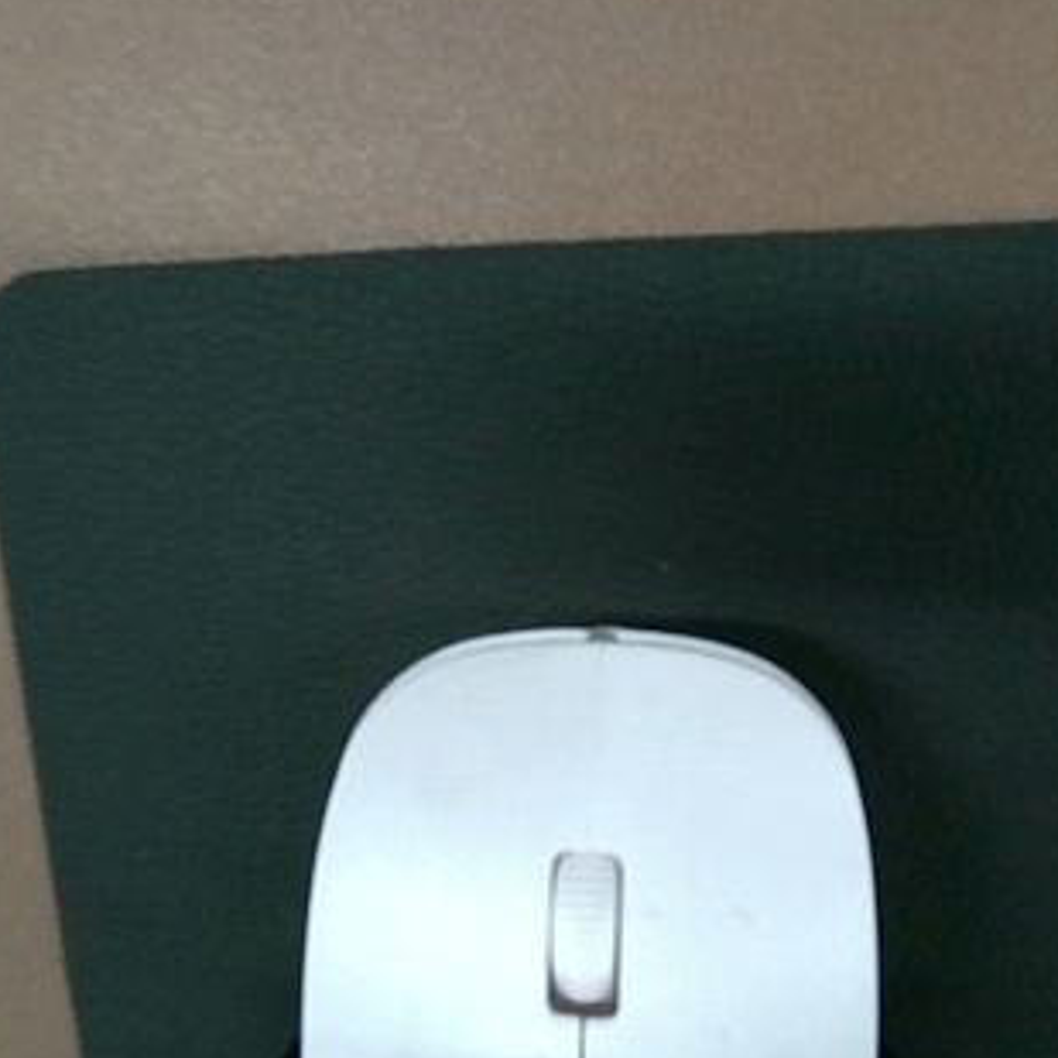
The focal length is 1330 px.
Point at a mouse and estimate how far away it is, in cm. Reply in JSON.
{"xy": [594, 943], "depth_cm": 12.5}
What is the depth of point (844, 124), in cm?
13.8
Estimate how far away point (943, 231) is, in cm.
13.9
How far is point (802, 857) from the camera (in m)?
0.126
